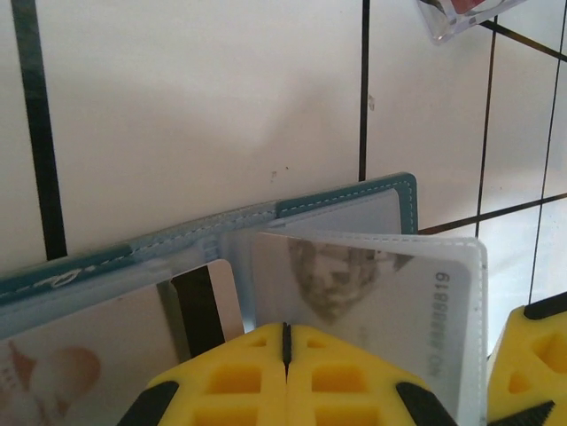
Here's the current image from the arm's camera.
If you stretched a string from point x=507, y=184 straight to point x=240, y=102, how long would it be in millimetres? Digits only. 192
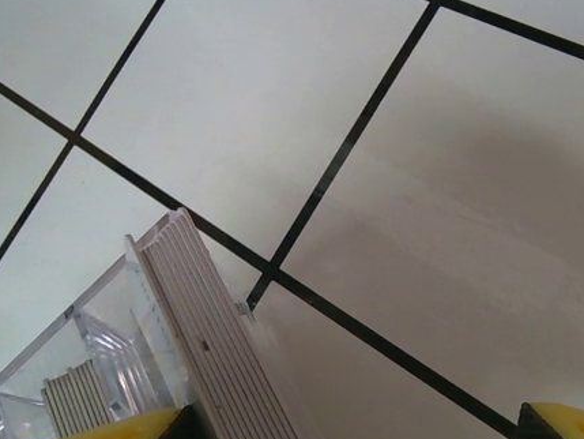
If you stretched a string from point x=204, y=184 straight to point x=409, y=306, how long would it be in millimetres? Digits only. 80
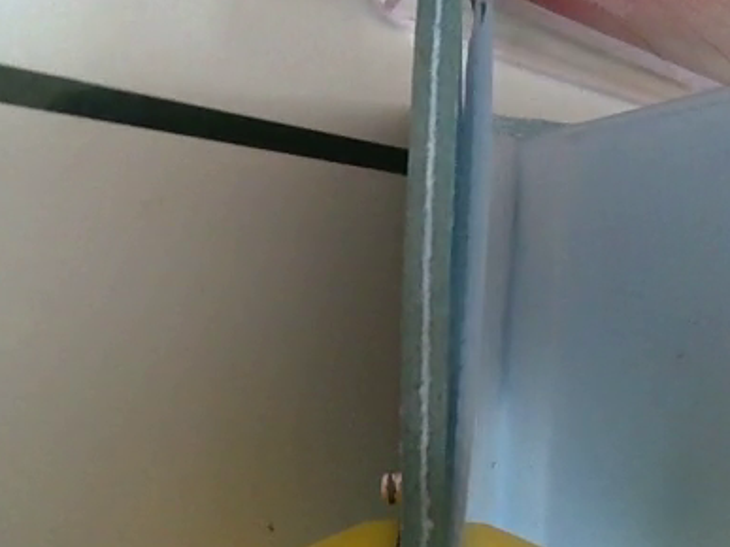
If you stretched a string from point x=59, y=483 straight to point x=293, y=132, how long would it be in millimetres? Digits only. 51
